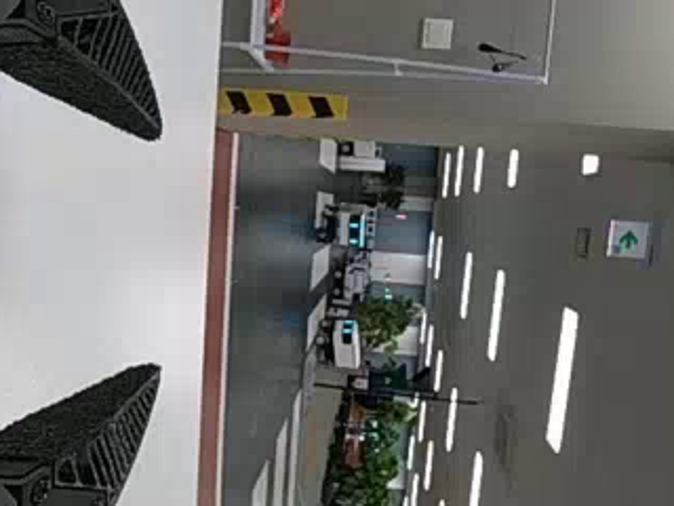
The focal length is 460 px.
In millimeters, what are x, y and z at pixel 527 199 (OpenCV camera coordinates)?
(2300, -650, 5471)

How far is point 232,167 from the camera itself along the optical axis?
3.031m

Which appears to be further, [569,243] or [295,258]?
[295,258]

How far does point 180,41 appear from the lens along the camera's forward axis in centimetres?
42.3

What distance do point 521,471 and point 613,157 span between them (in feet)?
12.173

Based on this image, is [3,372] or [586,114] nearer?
[3,372]

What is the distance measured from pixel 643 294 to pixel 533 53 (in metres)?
1.860

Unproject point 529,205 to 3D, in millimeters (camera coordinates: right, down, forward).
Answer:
(2290, -565, 5389)

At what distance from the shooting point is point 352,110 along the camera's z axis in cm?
202.0

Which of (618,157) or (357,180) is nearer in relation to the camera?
(618,157)

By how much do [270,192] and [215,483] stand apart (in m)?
2.363

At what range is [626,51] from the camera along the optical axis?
184.2 cm

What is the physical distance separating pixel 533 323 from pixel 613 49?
355.8 cm

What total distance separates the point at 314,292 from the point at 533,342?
3400 millimetres

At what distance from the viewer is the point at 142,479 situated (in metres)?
0.434

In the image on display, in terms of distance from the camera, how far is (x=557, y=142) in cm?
227.5

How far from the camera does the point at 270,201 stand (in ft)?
13.597

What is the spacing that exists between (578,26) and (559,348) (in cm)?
301.9

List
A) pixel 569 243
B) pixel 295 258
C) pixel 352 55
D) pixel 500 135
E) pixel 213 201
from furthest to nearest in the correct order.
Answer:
pixel 295 258 → pixel 569 243 → pixel 213 201 → pixel 500 135 → pixel 352 55

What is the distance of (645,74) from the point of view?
1841 mm

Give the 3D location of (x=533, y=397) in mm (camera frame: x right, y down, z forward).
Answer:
(2032, 1490, 4674)

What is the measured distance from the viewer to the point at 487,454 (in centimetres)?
617.5

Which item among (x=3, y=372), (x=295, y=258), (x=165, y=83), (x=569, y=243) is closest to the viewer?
(x=3, y=372)
